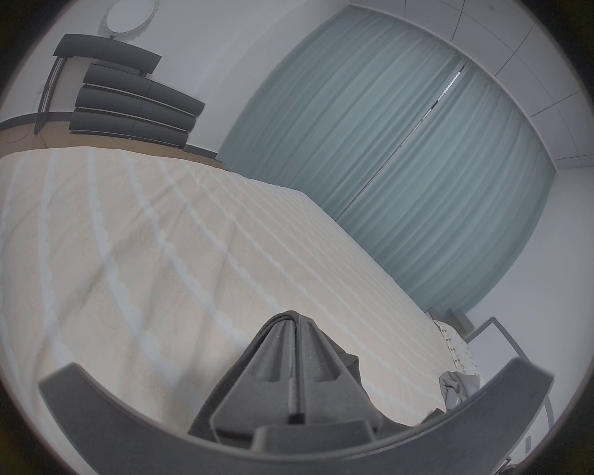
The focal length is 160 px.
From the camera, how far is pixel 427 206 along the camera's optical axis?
1.092 meters

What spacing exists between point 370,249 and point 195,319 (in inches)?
55.84

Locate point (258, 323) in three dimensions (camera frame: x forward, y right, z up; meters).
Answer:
(0.179, -0.046, -0.105)

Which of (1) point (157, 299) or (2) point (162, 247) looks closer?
(1) point (157, 299)

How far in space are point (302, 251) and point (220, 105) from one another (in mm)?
1892

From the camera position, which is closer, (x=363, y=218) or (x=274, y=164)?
(x=363, y=218)

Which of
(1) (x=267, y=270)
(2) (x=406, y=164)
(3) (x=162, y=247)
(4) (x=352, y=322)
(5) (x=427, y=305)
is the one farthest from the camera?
(5) (x=427, y=305)

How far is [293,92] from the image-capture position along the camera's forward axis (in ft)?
4.286

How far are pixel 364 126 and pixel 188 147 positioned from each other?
5.913 ft

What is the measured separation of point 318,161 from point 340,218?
0.553m

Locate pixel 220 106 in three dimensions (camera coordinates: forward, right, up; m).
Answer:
(1.320, -0.810, 1.402)

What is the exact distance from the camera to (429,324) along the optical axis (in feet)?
2.604

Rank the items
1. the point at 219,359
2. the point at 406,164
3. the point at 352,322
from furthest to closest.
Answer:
1. the point at 406,164
2. the point at 352,322
3. the point at 219,359

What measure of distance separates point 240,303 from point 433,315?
5.920 feet

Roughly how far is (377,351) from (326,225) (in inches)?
25.15

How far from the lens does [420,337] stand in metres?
0.503

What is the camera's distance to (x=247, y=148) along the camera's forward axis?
5.333 ft

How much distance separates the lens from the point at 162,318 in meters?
0.110

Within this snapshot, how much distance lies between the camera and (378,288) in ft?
1.998

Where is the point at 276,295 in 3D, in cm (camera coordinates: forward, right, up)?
(23.5, -3.1, -8.9)

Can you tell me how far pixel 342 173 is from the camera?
4.297 ft

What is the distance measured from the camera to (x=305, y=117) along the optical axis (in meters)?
1.330

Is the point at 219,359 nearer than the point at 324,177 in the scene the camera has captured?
Yes
